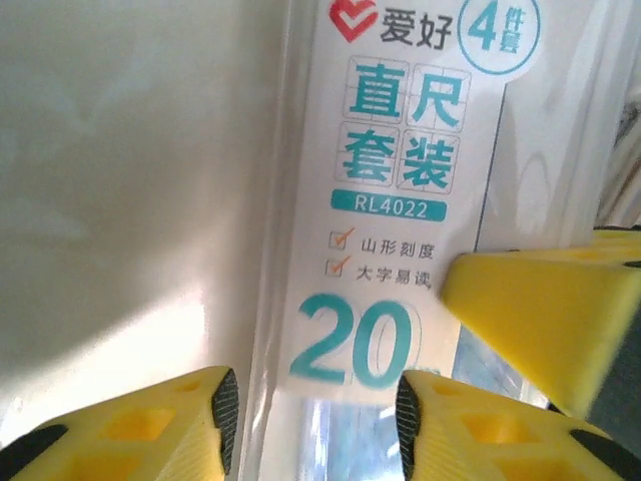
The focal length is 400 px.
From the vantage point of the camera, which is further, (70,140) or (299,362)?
(299,362)

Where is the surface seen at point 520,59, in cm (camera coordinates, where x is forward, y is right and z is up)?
(10.1, 5.4, 4.8)

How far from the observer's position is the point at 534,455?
0.06 meters

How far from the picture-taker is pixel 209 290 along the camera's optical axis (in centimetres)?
11.4

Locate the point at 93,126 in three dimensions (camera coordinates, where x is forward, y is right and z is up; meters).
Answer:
(0.085, -0.048, 0.025)

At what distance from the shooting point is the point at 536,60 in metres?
0.10

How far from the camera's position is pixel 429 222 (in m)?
0.11

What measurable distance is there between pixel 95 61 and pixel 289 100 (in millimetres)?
50

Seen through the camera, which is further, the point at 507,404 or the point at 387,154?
the point at 387,154

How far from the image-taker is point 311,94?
102 millimetres

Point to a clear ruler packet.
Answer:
(391, 201)

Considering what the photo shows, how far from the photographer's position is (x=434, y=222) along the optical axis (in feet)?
0.35

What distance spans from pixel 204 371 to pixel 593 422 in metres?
0.08

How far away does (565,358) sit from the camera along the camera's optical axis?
82 millimetres

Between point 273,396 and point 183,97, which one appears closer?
point 183,97

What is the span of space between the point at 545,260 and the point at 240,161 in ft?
0.26

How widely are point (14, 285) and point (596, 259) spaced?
0.13 meters

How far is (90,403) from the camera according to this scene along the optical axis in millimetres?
101
